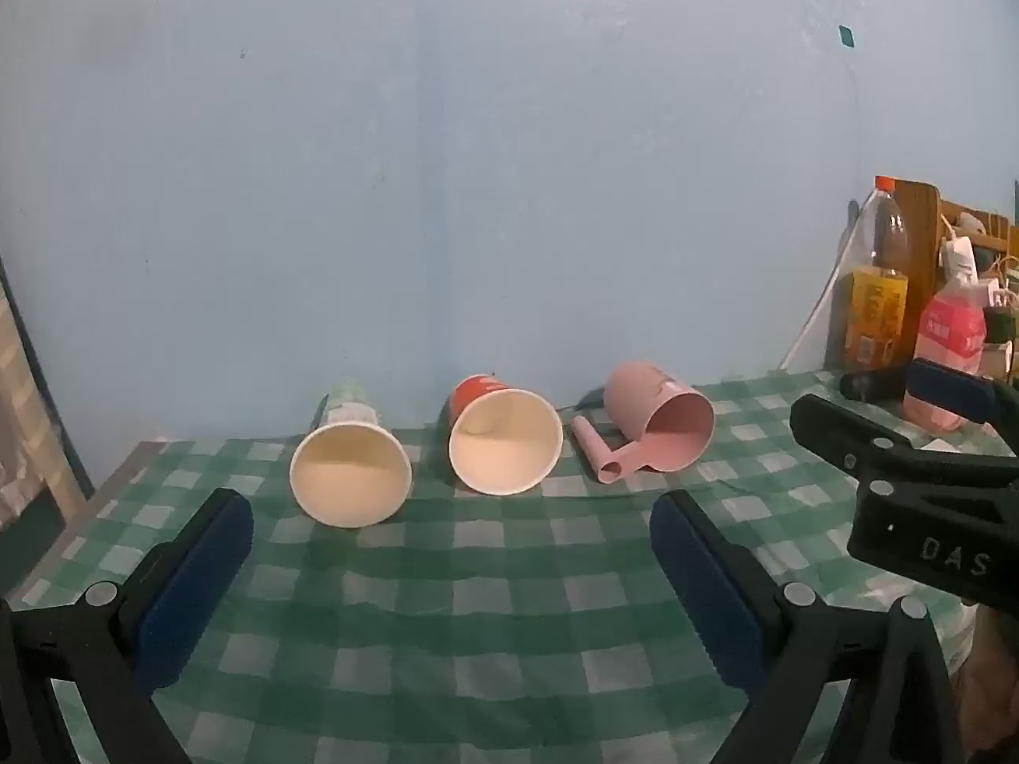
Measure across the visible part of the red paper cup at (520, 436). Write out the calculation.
True span ≈ 8.9 cm
Endpoints: (449, 435), (563, 437)
Span in pixels = √((563 − 449)² + (437 − 435)²) = 114 px
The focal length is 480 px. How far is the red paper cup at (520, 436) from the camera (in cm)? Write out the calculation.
Distance = focal length × true span ÷ span in pixels = 480 × 8.9 ÷ 114 = 37.5 cm
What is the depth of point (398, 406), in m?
0.48
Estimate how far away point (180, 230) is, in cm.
40.4
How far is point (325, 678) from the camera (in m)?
0.21
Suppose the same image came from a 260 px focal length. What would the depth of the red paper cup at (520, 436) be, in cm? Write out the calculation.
Distance = focal length × true span ÷ span in pixels = 260 × 8.9 ÷ 114 = 20.3 cm
